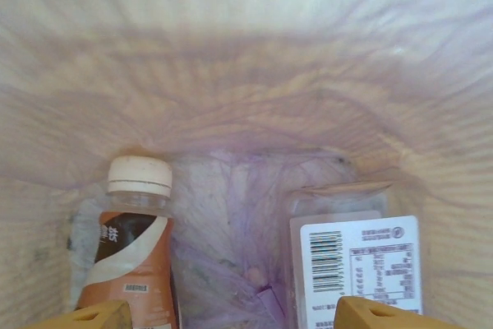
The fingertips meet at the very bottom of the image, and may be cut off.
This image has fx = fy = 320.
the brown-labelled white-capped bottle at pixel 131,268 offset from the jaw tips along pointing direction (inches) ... 2.0
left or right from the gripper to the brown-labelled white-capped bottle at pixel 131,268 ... left
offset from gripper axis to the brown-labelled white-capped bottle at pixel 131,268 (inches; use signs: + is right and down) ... -1.8, 0.9
